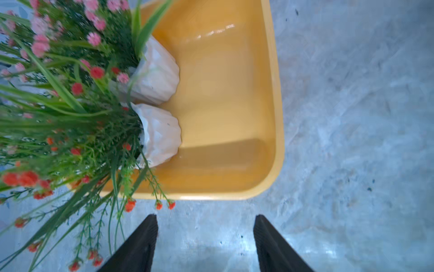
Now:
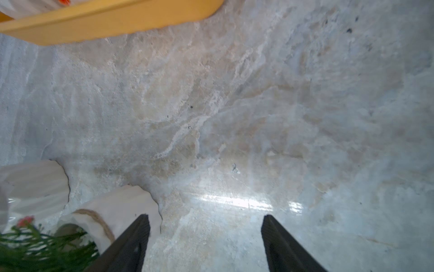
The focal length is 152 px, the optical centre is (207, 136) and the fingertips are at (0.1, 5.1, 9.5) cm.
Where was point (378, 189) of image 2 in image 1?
out of view
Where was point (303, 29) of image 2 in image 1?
[330, 184]
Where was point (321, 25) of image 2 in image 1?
[345, 183]
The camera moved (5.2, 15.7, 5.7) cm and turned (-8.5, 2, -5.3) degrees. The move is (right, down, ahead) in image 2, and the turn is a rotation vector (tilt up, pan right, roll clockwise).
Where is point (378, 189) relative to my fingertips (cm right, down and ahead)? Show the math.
Same point in image 1: out of view, so can't triangulate
Depth ≈ 16.1 cm
Right of the camera ≈ 18.1 cm
Down from the camera ≈ 5.3 cm
From the fingertips = (right, down, depth) − fingertips = (18.1, 5.3, 16.1) − (0.1, 5.1, 9.5) = (18.0, 0.2, 6.6) cm
Would closing now pinch that exact spot? no
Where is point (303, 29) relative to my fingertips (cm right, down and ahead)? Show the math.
Same point in image 1: (330, 184)
Lens distortion: small, but non-square pixels can throw off triangulation
Depth ≈ 17.1 cm
Right of the camera ≈ 10.8 cm
Down from the camera ≈ -11.1 cm
From the fingertips = (right, down, depth) − fingertips = (10.8, -11.1, 17.1) − (0.1, 5.1, 9.5) = (10.7, -16.2, 7.6) cm
Would closing now pinch that exact spot? no
